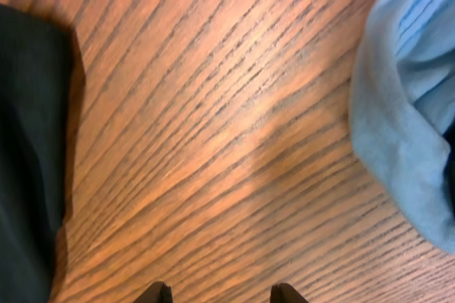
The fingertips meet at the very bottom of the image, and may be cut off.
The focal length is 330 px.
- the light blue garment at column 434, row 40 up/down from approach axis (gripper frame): 2.7 in up
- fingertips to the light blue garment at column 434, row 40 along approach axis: 1.7 in
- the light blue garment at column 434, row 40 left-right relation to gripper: right
